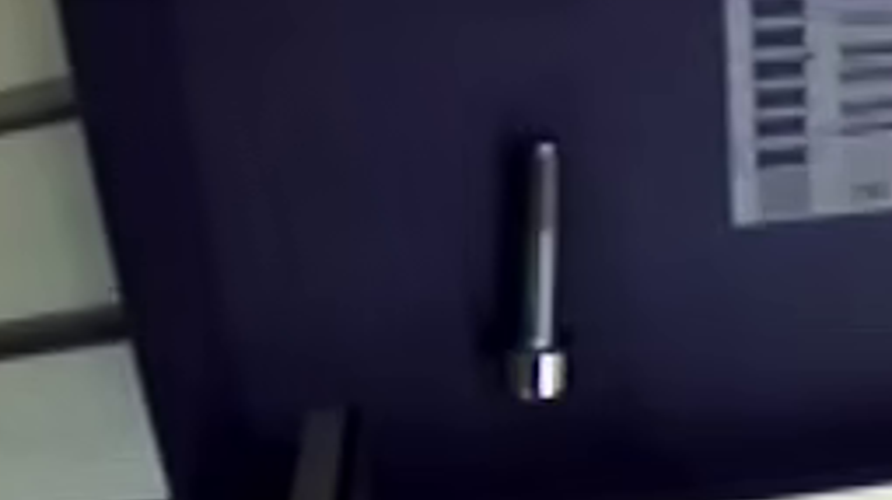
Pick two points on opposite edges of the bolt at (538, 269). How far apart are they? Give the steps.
Real size ≈ 5.1 cm
Opposite edges: (538, 141), (538, 400)
Apparent size = 400 - 141 = 259 px
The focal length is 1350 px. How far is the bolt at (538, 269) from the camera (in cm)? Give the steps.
Distance from the camera = focal length * real size / apparent size = 1350 * 5.1 / 259 = 26.6 cm
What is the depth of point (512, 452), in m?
0.285
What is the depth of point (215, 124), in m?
0.253
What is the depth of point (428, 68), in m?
0.249
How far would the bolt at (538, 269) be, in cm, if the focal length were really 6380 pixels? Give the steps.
Distance from the camera = focal length * real size / apparent size = 6380 * 5.1 / 259 = 125.6 cm
